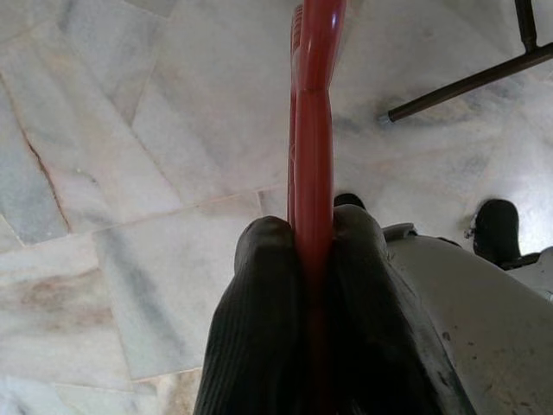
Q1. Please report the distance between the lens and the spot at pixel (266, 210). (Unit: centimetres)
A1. The depth is 64.7 centimetres.

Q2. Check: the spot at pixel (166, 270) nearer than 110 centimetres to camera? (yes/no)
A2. yes

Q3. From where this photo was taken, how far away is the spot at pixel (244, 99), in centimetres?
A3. The spot at pixel (244, 99) sits about 63.5 centimetres away.

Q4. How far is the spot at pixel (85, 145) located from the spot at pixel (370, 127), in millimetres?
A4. 542 millimetres

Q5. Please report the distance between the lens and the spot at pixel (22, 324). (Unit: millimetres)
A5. 721 millimetres.

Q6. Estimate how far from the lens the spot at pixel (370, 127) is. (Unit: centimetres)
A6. Close to 61.5 centimetres.

